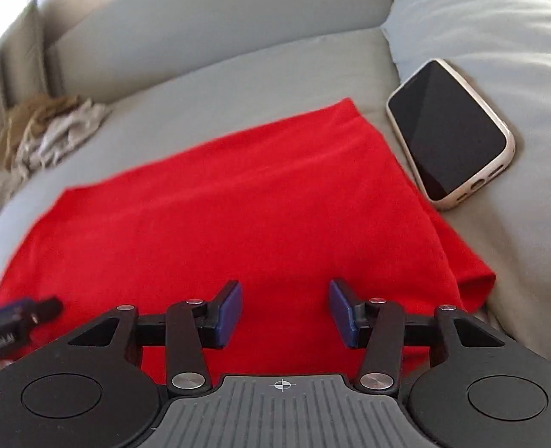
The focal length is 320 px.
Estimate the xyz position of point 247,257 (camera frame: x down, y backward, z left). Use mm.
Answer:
(20, -190, 17)

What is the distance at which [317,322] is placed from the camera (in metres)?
0.153

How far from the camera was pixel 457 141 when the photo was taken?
22.3 centimetres

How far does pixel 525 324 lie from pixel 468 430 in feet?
0.480

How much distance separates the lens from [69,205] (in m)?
0.326

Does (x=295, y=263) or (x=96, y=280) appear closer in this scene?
(x=295, y=263)

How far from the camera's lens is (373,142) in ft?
0.789

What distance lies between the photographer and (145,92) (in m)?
0.645

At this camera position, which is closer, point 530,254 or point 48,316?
point 530,254

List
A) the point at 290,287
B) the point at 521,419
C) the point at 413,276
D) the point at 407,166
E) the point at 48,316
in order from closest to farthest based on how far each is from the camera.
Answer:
the point at 521,419 → the point at 413,276 → the point at 290,287 → the point at 48,316 → the point at 407,166

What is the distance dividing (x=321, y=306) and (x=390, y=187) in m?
0.096

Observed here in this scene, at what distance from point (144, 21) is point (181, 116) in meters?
0.361

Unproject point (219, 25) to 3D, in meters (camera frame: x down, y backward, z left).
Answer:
(-0.406, -0.558, 0.119)

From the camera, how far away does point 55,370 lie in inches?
2.11

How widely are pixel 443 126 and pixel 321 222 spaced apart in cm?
14.9

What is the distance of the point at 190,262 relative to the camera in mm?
198

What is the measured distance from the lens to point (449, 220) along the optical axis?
21.2cm
